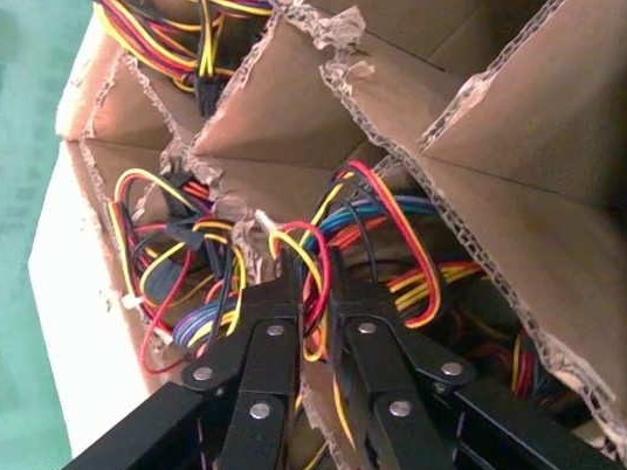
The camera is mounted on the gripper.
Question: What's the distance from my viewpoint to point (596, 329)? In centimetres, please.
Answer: 15

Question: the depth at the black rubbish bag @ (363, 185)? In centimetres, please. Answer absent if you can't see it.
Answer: absent

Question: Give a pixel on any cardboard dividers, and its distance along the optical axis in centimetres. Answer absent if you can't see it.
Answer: (505, 263), 15 cm

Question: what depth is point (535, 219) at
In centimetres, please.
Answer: 19

